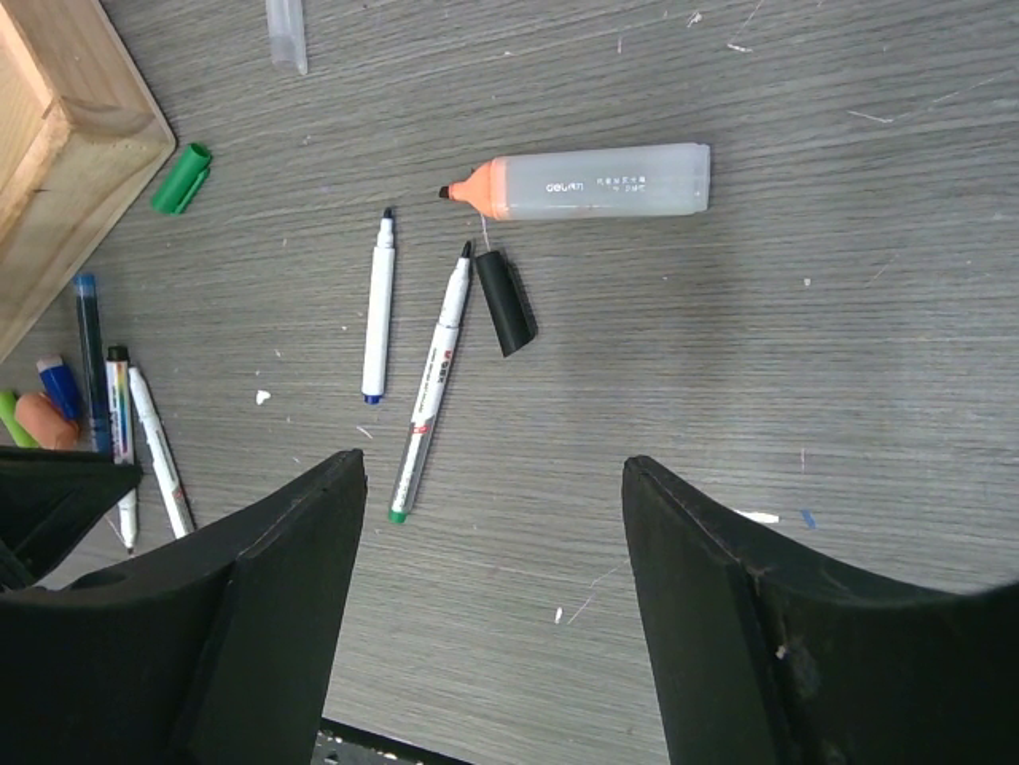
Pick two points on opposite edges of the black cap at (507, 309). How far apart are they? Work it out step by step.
Real size ≈ 4.0 cm
Opposite edges: (489, 251), (520, 347)
Size in pixels = √((520 - 489)² + (347 - 251)²) = 101 px
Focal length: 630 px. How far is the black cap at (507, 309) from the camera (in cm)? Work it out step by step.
Depth = focal length · real size / size in pixels = 630 · 4.0 / 101 = 25.0 cm
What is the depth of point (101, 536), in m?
0.414
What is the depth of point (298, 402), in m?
0.316
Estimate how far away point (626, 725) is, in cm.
27.9
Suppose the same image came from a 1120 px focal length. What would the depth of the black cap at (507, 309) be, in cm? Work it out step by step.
Depth = focal length · real size / size in pixels = 1120 · 4.0 / 101 = 44.4 cm
